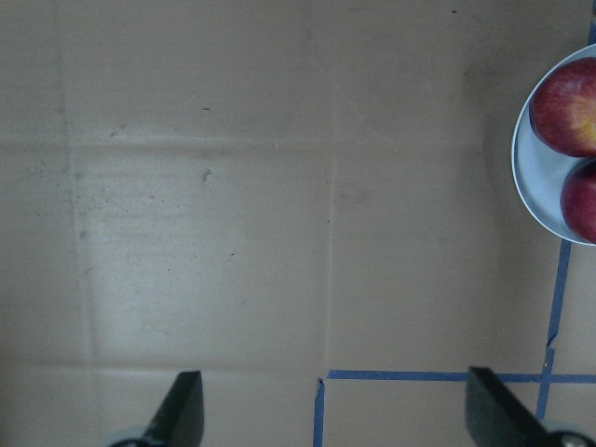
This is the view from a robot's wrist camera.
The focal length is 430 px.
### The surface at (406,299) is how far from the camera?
43.7 cm

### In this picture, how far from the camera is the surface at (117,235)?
42.6 cm

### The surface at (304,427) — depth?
46.8 cm

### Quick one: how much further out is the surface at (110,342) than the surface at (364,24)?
6.3 cm

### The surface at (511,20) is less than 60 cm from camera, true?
yes

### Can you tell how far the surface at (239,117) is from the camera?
40.3 cm

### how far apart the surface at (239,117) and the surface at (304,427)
33.2 cm

